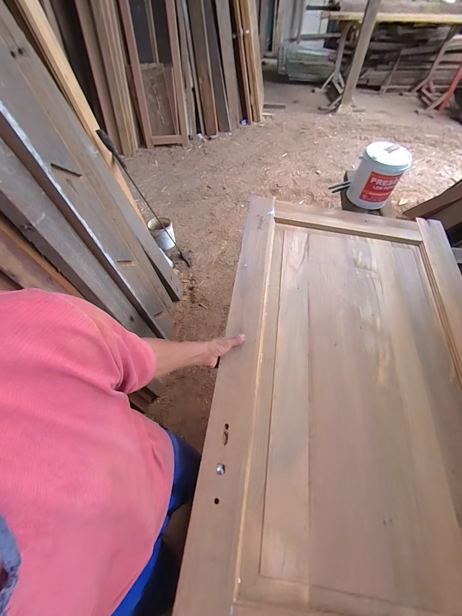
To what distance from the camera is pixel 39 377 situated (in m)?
0.21

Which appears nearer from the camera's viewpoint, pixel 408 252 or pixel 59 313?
pixel 59 313

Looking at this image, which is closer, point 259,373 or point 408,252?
point 259,373

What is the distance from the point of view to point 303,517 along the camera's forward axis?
583mm

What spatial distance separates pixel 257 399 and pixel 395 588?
44.2 centimetres

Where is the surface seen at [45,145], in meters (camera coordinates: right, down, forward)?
(-0.523, -0.459, 0.760)

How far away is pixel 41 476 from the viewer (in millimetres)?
206

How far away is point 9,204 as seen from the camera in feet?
2.43

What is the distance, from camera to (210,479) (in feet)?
1.97

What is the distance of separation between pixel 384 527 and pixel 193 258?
1799 millimetres

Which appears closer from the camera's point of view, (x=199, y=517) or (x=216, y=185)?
(x=199, y=517)

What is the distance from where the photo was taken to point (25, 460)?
0.20 meters

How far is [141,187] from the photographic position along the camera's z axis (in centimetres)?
259.2

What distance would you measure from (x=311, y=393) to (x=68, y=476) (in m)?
0.62

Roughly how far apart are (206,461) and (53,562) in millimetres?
427

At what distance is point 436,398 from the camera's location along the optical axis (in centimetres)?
76.2

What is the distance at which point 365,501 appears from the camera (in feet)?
1.97

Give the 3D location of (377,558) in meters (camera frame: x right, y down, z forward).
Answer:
(0.303, 0.519, 0.559)

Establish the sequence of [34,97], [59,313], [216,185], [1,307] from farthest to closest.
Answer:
1. [216,185]
2. [34,97]
3. [59,313]
4. [1,307]

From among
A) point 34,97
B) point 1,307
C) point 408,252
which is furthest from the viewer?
point 408,252

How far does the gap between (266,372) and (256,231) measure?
1.846 feet

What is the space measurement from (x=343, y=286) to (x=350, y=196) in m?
0.54

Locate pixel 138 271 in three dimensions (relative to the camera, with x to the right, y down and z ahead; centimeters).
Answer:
(-44.3, -17.3, 129.8)
